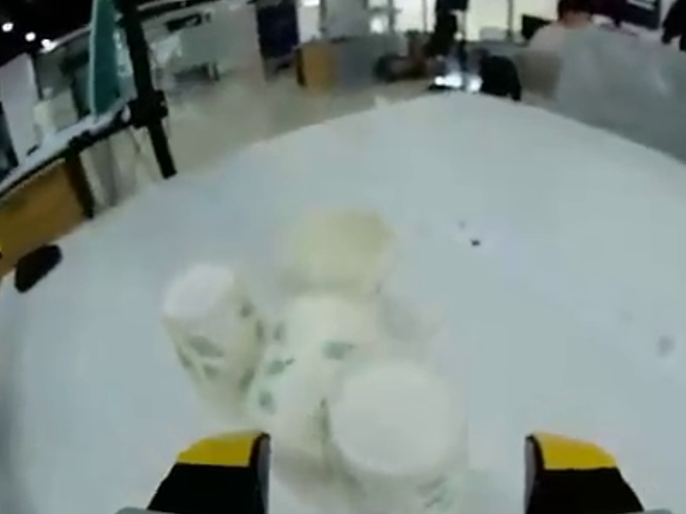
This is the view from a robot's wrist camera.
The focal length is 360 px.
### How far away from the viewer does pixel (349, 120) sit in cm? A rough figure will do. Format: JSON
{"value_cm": 73}

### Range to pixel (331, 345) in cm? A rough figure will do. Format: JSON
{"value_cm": 18}

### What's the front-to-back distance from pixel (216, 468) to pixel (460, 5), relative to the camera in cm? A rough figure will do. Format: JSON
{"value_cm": 347}

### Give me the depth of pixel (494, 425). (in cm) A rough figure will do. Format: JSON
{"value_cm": 18}

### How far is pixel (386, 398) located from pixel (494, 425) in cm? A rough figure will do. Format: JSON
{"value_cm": 11}

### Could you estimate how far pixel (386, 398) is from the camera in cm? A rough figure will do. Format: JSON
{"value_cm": 12}

